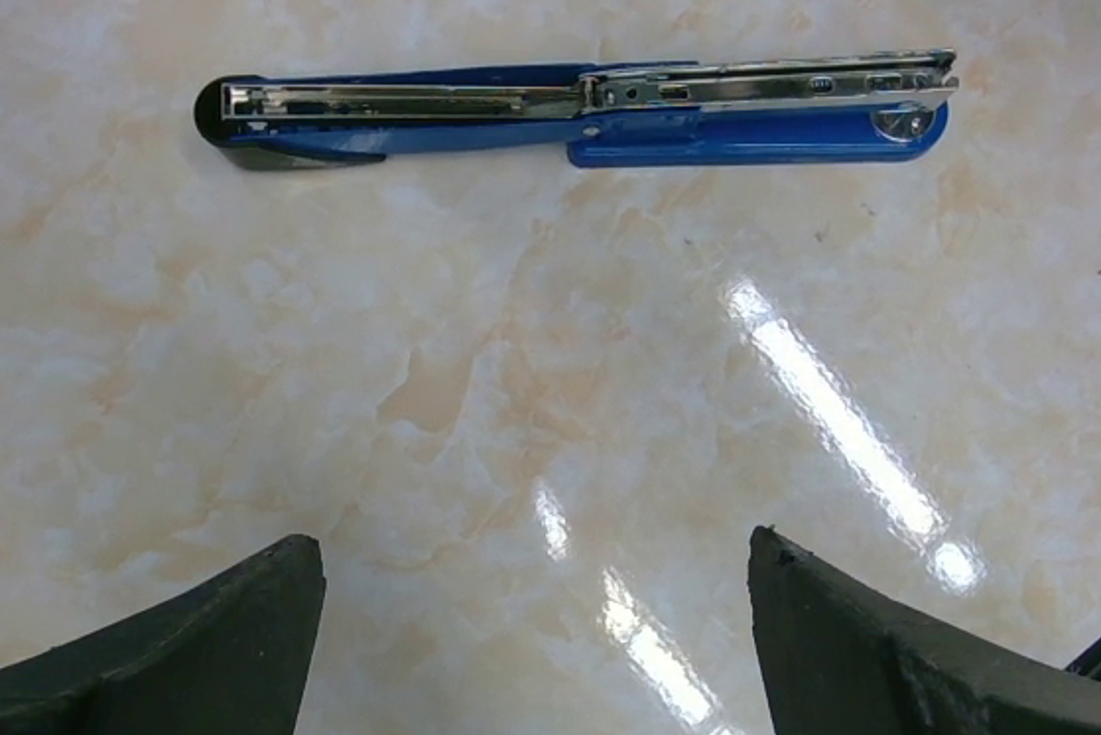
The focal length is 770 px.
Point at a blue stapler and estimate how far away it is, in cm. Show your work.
Location: (873, 107)
Edge pixels: (200, 131), (944, 104)
Size in pixels = sqrt((944 - 200)**2 + (131 - 104)**2) = 744 px
Actual size ~ 27.8 cm
Distance = focal length * actual size / size in pixels = 770 * 27.8 / 744 = 28.8 cm
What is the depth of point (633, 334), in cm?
30.5
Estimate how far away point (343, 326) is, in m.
0.30
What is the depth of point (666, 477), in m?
0.30
